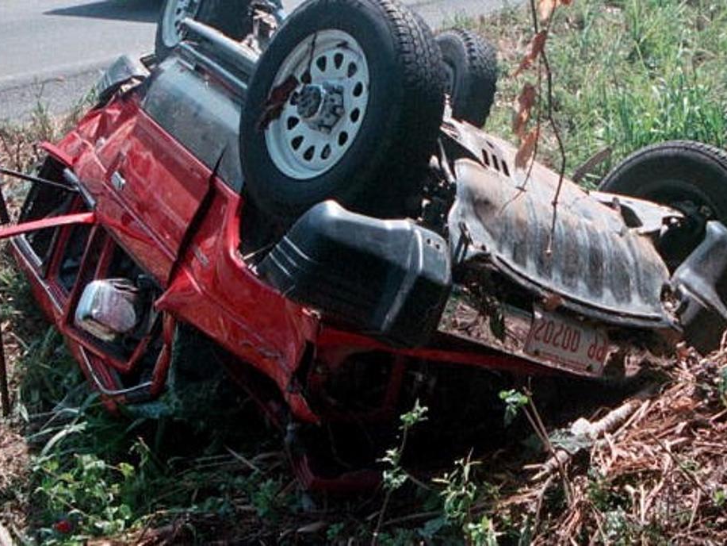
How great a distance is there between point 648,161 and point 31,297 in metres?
2.79

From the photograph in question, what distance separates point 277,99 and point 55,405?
1.73 metres

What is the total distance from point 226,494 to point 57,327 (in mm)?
1535

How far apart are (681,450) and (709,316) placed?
0.66 meters

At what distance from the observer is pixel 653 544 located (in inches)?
166

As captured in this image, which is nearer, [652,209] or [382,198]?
[382,198]

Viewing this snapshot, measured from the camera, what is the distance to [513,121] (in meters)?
3.41

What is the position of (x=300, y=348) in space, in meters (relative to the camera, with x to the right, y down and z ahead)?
(-0.19, 0.23, 4.50)

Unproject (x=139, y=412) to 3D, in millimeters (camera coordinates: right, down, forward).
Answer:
(-796, 494, 5289)

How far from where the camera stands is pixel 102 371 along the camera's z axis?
5.60 metres

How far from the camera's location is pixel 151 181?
5.53 meters

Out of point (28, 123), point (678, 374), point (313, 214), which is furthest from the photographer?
point (28, 123)

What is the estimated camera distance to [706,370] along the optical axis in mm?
4956

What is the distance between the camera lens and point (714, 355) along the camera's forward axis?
5346mm

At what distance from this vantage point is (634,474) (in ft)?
15.0

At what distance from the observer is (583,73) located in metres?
8.80

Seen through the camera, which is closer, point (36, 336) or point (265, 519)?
point (265, 519)

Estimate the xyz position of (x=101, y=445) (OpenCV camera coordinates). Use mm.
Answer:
(-944, 622, 5379)

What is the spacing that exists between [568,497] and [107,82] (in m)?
3.29

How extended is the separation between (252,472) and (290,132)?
115 cm

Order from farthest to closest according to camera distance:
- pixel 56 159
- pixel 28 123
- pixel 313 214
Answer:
pixel 28 123, pixel 56 159, pixel 313 214

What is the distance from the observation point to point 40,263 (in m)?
6.32

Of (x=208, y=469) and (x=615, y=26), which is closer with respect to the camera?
(x=208, y=469)
